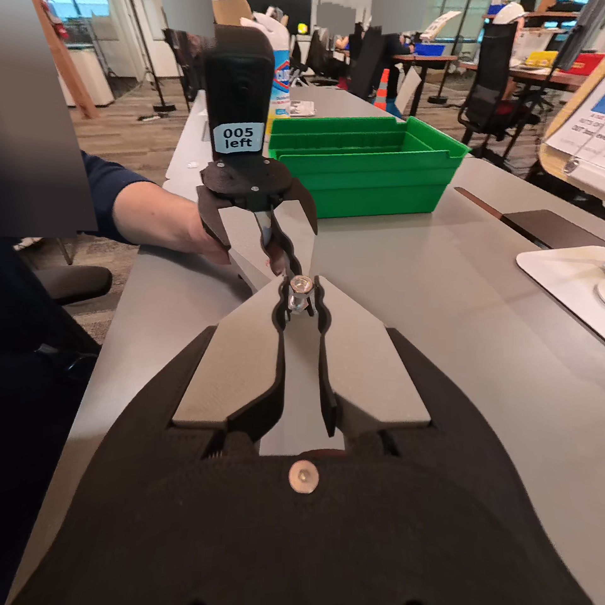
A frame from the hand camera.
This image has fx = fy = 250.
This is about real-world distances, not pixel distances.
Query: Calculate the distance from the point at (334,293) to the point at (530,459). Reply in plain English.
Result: Straight-line distance, the point at (334,293) to the point at (530,459): 21.1 cm.
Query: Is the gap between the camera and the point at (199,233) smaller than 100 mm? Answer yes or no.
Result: no
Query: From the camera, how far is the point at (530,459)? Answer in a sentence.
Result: In this image, the depth of the point at (530,459) is roughly 19.0 cm.
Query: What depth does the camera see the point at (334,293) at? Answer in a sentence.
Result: The point at (334,293) lies at roughly 11.6 cm from the camera.
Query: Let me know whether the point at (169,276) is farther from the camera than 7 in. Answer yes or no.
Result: yes
